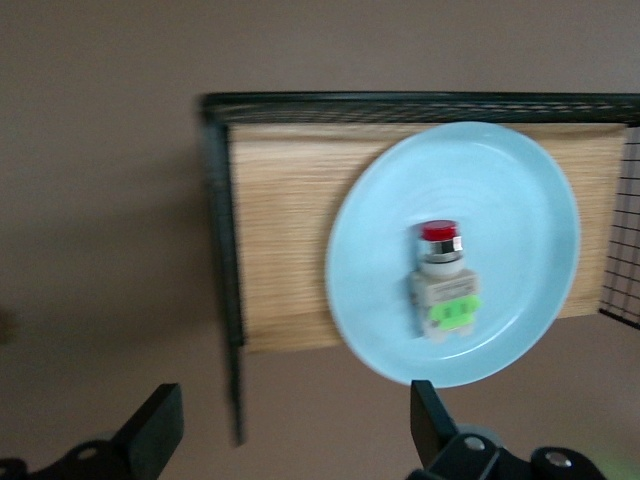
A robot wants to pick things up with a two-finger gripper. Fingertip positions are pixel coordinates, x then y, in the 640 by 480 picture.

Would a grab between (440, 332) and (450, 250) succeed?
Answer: No

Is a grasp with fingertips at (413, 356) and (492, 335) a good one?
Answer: No

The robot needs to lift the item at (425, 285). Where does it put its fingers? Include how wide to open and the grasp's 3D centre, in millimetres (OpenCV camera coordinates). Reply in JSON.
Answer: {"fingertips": [[400, 297], [486, 271]], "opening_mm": 68, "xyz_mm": [89, 30, 285]}

